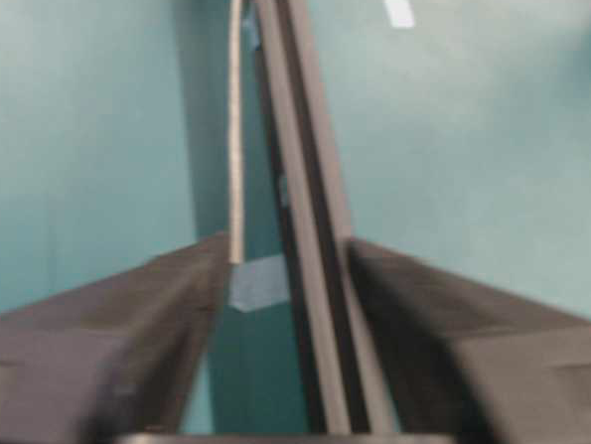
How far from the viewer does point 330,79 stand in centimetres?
27.8

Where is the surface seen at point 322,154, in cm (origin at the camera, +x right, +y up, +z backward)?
(0.9, 2.3, -21.6)

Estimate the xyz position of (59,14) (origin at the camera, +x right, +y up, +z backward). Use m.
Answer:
(-0.099, 0.087, -0.261)

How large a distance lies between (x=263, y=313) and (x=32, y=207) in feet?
0.301

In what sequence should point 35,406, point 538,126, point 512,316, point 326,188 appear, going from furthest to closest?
point 538,126 → point 326,188 → point 512,316 → point 35,406

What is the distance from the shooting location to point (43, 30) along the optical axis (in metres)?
0.256

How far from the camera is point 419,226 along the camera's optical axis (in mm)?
256

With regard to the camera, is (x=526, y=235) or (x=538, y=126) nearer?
(x=526, y=235)

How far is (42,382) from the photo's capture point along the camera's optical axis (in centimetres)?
9.4

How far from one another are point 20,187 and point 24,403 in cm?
15.5

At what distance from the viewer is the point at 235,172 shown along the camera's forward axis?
0.244 metres

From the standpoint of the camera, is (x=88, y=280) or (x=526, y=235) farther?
(x=526, y=235)

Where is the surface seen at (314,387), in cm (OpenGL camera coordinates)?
(0.6, -4.9, -18.7)

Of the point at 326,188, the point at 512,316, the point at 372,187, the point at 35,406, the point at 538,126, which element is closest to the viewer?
the point at 35,406

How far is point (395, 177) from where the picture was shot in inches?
10.40

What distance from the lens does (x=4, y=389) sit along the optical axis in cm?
8.8

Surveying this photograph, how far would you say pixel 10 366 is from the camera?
0.289 feet

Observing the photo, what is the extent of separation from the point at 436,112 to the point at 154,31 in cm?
12.8

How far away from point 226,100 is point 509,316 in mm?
175

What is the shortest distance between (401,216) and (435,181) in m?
0.024

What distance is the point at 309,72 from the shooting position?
0.230m

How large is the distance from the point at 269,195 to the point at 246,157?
0.082ft

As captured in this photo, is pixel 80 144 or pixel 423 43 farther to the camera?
pixel 423 43
